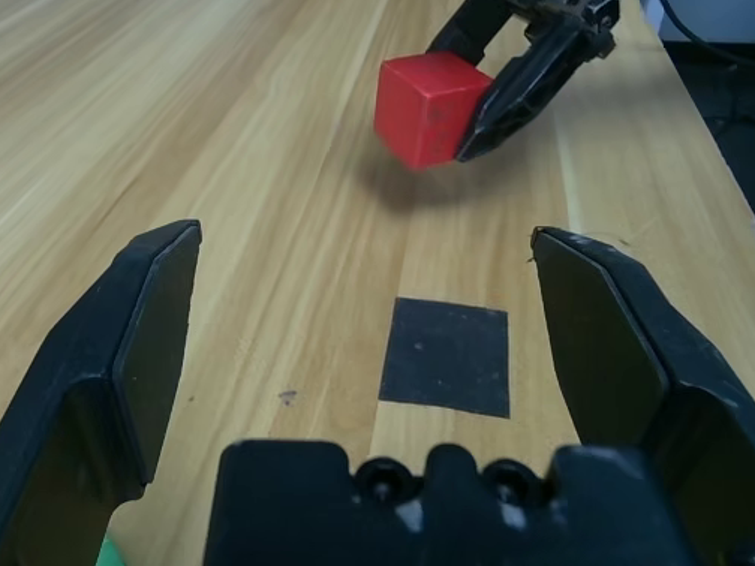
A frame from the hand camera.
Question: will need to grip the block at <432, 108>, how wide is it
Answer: 0.050 meters

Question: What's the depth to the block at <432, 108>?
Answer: 0.269 meters

